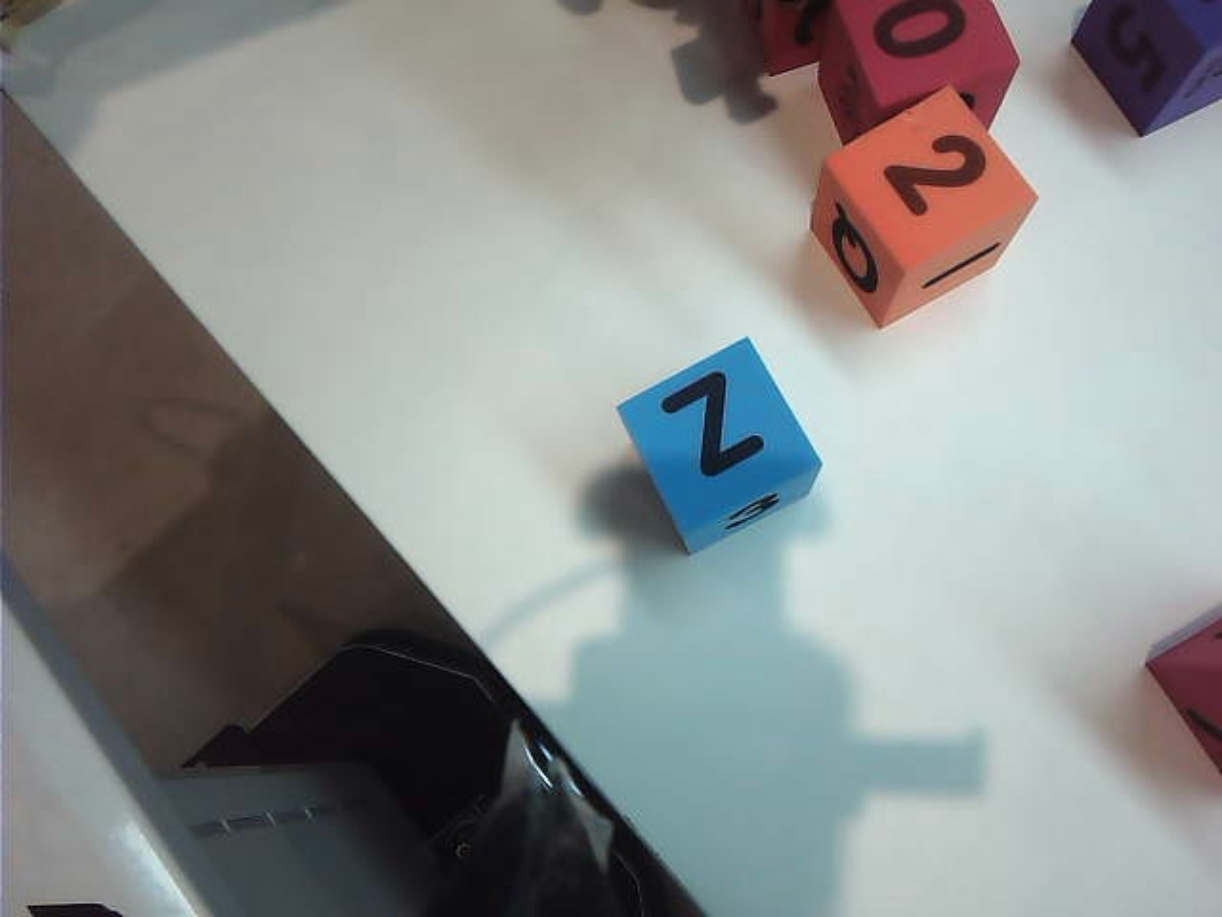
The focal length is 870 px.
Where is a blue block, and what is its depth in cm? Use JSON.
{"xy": [728, 453], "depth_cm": 27.9}
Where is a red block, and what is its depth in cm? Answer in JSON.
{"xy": [892, 52], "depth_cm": 30.3}
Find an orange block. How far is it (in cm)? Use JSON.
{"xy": [923, 201], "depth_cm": 28.9}
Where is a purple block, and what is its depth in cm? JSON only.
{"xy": [1152, 48], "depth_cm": 31.1}
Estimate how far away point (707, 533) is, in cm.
29.2
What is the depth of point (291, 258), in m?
0.371
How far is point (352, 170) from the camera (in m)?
0.377
